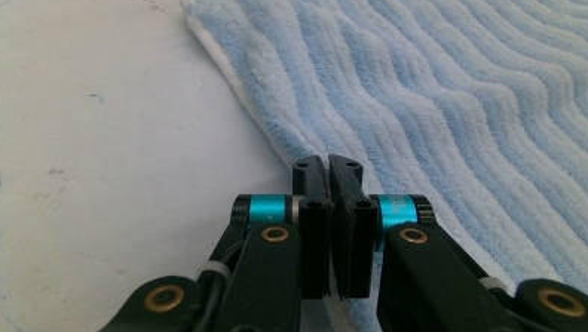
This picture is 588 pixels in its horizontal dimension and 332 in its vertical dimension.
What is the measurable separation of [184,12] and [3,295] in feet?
0.453

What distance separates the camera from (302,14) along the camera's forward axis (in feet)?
0.561

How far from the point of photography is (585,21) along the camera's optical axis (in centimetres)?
20.0

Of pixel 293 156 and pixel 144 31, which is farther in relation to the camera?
pixel 144 31

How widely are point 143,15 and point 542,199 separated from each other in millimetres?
198

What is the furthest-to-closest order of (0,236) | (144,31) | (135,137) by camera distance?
(144,31)
(135,137)
(0,236)

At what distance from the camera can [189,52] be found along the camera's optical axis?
149mm

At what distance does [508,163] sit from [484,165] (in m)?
0.011

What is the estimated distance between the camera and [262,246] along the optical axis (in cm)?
6.7

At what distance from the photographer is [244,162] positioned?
0.121m

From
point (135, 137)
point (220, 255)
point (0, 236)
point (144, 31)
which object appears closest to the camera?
point (220, 255)

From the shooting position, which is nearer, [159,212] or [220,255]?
[220,255]

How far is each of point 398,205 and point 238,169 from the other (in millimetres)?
61

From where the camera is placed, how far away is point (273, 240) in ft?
0.224

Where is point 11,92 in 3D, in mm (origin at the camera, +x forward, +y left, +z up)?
(127, 112, 29)

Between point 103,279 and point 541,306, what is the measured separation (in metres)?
0.107

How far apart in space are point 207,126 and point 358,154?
0.201 feet

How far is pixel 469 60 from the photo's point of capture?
168mm

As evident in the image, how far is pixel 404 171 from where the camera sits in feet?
0.416

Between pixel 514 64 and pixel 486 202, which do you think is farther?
pixel 514 64

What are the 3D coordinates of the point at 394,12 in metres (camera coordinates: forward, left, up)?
(0.184, -0.057, 0.088)

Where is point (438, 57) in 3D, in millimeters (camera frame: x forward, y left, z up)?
(167, -75, 56)

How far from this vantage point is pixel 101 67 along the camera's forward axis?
0.139 metres
